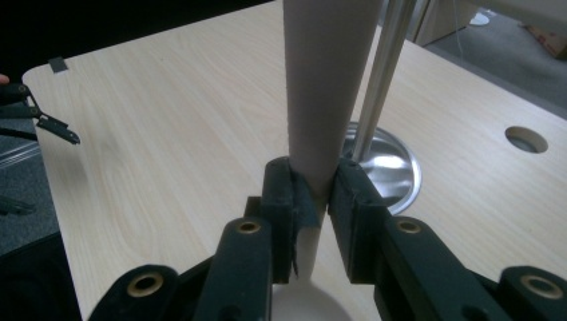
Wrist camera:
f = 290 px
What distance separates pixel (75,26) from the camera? Estimated at 571 millimeters.
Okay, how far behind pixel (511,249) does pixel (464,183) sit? That's about 47 millimeters.
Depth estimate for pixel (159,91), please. It's 420 millimeters away.
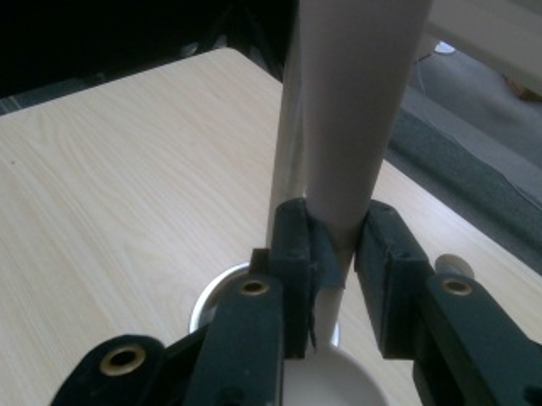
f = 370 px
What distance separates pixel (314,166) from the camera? Estimated at 82 millimeters.
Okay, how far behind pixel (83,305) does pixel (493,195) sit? That's about 923 millimeters.
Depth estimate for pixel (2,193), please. It's 431 millimeters away.
